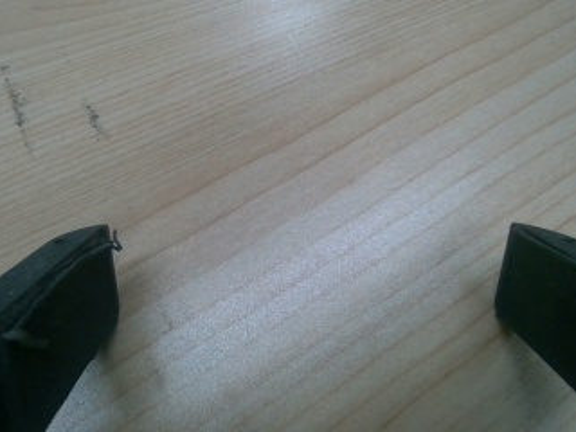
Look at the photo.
Query: I want to know how far pixel 263,54 is from the camera. I need it in inches.
Result: 5.3
Query: Which one is more distant from the lens: pixel 76,332 or pixel 350,213?
Result: pixel 350,213
Query: Measure pixel 521,405 to pixel 263,54, straight line. I need it in inches.
Result: 4.9
Query: Can you tell how far pixel 382,366 is from the camera? I need it in inches.
Result: 3.7
Query: Can you tell me which is farther away, pixel 161,63 or pixel 521,405?
Result: pixel 161,63
Query: How far is pixel 546,377 from me, looking through this camera? I need it in inches.
Result: 3.7
